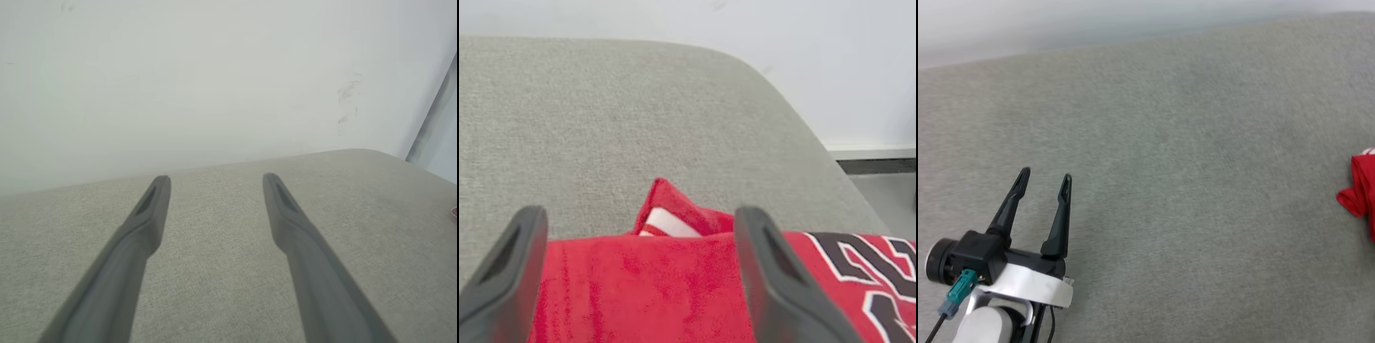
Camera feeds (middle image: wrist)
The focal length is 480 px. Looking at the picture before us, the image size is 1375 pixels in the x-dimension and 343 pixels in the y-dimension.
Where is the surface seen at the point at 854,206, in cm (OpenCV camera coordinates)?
(11.0, 2.3, 32.9)

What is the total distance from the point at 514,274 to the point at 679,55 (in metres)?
0.380

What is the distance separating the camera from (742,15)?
25.37 inches

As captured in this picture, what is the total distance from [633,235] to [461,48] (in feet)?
0.873

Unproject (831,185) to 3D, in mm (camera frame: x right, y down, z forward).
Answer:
(99, 10, 342)

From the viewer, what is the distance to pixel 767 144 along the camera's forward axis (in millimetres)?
355

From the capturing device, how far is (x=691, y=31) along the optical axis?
0.636 m

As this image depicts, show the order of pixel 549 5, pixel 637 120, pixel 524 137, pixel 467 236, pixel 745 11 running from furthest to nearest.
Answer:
1. pixel 745 11
2. pixel 549 5
3. pixel 637 120
4. pixel 524 137
5. pixel 467 236

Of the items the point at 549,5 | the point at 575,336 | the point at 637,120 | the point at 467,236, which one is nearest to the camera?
the point at 575,336

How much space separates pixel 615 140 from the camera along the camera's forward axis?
307 mm

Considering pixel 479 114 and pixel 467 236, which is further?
pixel 479 114

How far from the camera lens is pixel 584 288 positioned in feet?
0.558

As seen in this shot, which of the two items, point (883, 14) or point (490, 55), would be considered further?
point (883, 14)

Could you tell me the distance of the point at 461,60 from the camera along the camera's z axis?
1.141ft

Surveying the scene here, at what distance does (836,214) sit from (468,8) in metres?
0.464

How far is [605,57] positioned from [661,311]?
0.279m

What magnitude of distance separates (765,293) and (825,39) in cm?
67.6

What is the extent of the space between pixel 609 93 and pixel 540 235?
10.33 inches

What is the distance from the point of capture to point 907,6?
0.704 metres

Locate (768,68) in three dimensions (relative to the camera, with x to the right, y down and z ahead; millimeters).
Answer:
(116, -148, 712)

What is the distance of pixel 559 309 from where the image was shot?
163 millimetres

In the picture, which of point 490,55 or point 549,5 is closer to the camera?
point 490,55

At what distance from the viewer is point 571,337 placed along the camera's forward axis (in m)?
0.159
